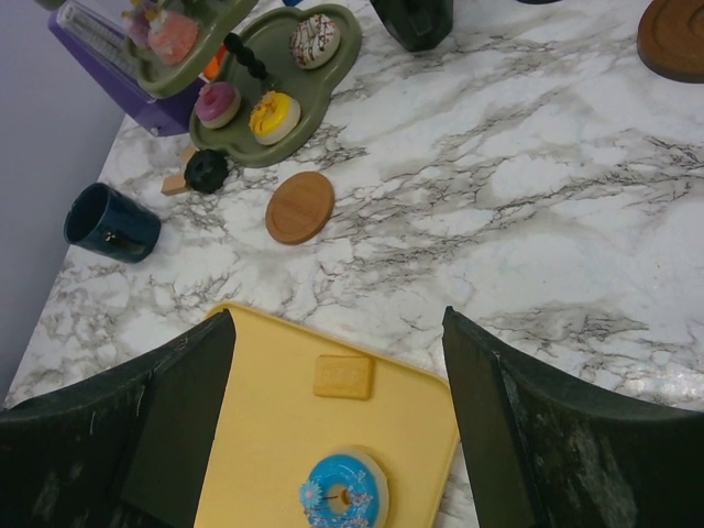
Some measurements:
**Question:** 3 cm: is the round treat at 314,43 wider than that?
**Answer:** yes

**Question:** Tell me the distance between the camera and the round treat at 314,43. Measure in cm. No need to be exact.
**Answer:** About 54 cm.

